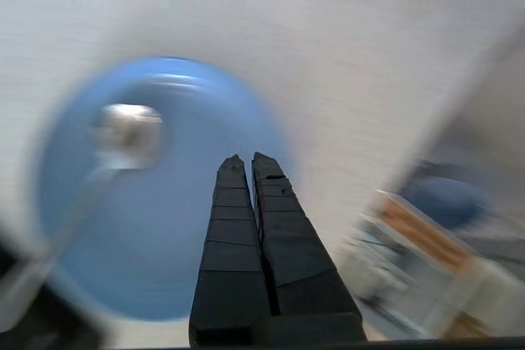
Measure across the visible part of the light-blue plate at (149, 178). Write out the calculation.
True size ~ 21.7 cm
Edges: (63, 295), (227, 74)
Apparent size = sqrt((227 - 63)**2 + (295 - 74)**2) = 275 px
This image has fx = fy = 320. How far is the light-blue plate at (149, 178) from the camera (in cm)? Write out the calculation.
Depth = focal length * true size / apparent size = 320 * 21.7 / 275 = 25.3 cm
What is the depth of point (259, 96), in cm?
26.4
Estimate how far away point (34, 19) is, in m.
0.288
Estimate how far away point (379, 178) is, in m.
0.248
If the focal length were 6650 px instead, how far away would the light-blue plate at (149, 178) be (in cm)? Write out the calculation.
Depth = focal length * true size / apparent size = 6650 * 21.7 / 275 = 524.7 cm
